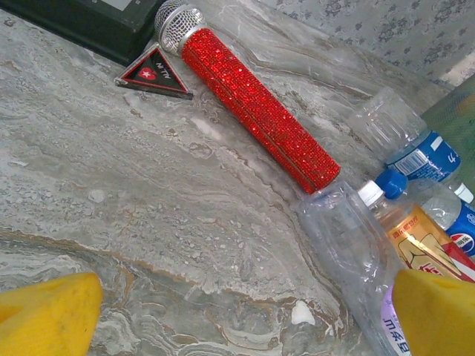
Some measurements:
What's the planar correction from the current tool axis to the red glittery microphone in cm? left by 5.5 cm, up by 7.5 cm
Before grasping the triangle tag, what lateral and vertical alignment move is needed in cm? left by 8.7 cm, up by 4.4 cm
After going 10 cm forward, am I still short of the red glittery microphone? yes
